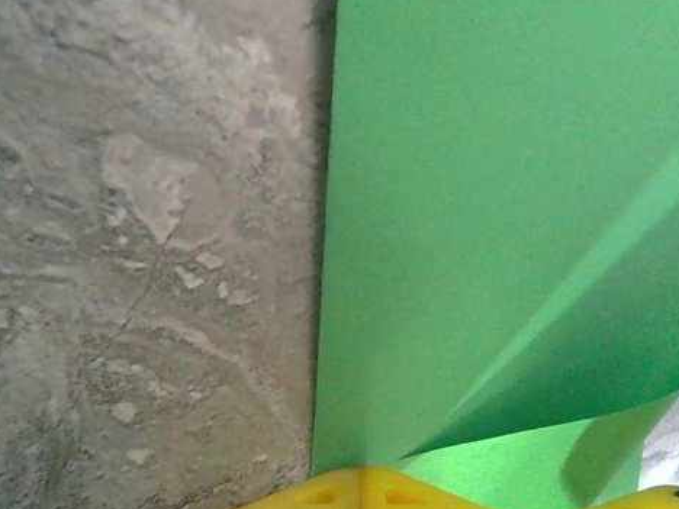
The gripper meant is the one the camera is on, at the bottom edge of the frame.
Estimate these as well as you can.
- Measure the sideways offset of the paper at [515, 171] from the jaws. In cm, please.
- 2.3 centimetres right
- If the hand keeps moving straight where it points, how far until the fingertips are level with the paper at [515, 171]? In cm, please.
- approximately 1.4 centimetres
